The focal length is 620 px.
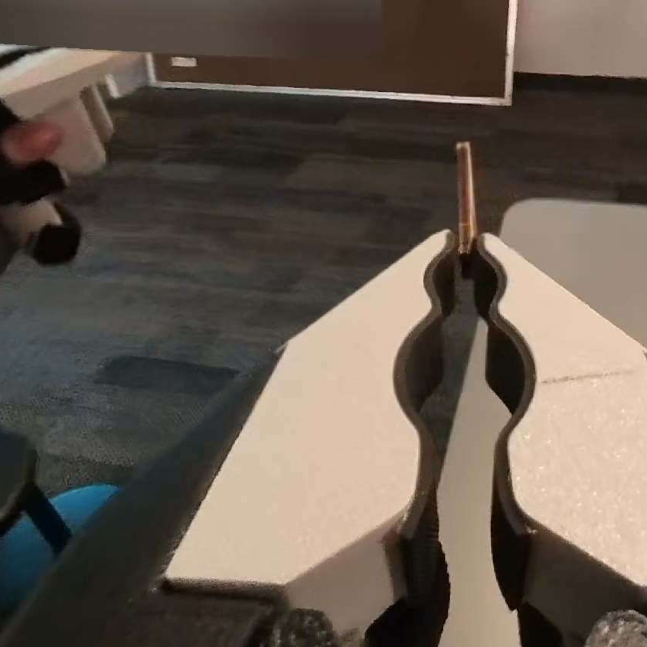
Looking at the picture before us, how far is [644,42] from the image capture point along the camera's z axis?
6.930ft

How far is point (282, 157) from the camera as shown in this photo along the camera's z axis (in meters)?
2.122

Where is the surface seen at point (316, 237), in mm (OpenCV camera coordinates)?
(6, -236, 1688)

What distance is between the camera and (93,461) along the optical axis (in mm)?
1216

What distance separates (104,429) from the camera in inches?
50.05

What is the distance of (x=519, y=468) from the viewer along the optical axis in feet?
0.244

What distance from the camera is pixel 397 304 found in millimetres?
108

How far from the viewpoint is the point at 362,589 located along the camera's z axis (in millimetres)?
71

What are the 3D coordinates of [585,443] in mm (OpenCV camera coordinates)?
(34, 16, 75)

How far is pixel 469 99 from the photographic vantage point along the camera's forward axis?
2324 millimetres

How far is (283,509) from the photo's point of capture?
0.076 metres
